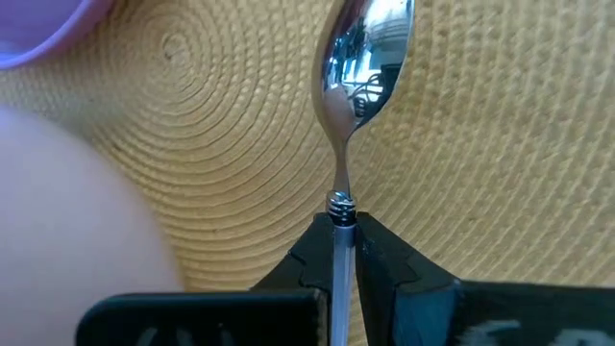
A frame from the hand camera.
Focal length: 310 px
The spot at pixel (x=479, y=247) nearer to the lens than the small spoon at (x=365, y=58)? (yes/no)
No.
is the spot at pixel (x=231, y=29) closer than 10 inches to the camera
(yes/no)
Yes.
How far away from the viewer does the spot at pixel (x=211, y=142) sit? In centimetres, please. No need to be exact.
14 centimetres.
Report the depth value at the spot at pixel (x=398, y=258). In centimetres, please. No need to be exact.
7 centimetres.
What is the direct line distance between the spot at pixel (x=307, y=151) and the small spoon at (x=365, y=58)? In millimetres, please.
45 millimetres.
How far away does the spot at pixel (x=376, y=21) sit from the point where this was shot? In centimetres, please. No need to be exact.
9 centimetres.
